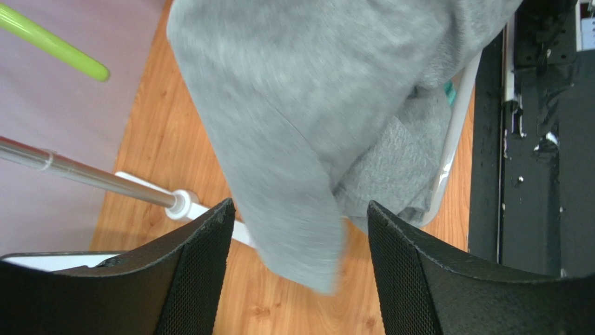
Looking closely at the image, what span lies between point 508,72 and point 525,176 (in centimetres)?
15.8

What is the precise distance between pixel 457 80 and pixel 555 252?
0.802 feet

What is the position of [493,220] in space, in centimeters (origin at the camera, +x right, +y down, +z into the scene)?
(26.3, 6.9, 40.9)

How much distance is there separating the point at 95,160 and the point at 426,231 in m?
0.657

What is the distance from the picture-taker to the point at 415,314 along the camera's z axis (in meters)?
0.085

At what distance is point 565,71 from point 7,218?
2.936ft

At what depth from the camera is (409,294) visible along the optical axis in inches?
3.54

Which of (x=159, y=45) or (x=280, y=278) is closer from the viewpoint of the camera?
(x=280, y=278)

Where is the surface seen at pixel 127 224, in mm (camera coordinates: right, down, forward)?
(-357, 110, 615)

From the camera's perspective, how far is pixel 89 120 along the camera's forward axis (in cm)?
61.8

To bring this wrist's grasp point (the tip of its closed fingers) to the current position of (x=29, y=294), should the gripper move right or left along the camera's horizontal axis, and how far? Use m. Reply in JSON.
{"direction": "left", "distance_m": 0.037}

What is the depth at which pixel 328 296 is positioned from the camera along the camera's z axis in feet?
1.475

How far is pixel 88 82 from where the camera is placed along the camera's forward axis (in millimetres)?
609

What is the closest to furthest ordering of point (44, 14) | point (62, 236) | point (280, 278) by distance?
point (280, 278)
point (44, 14)
point (62, 236)

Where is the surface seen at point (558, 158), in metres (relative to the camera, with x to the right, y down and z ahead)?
(0.338, -0.015, 0.392)

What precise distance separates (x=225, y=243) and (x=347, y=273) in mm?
354

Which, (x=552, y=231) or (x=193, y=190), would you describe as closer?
(x=552, y=231)

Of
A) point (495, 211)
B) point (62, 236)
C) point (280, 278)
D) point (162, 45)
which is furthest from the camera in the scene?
point (162, 45)

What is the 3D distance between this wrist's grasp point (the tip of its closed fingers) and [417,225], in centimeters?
21.9

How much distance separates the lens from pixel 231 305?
494mm

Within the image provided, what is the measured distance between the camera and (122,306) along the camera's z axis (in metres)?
0.057

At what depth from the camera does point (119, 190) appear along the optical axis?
431mm

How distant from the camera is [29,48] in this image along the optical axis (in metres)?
0.516

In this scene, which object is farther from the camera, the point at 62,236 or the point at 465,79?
the point at 62,236

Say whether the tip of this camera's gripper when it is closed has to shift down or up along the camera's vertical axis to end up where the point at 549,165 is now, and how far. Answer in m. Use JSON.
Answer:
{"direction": "up", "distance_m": 0.025}

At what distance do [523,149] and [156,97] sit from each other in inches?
27.64

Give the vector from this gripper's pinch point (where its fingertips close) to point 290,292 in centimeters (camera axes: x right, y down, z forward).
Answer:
(-1.6, 17.1, 31.9)
